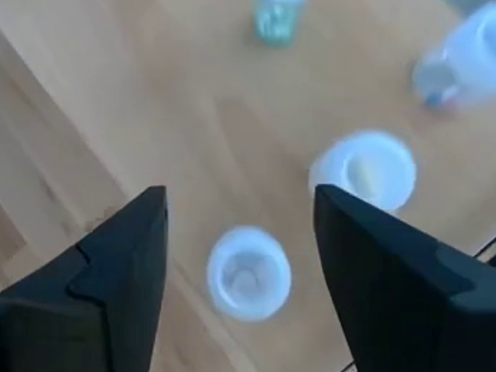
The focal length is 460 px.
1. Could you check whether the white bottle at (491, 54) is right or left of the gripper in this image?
right
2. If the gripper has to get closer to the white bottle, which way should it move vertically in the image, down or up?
up
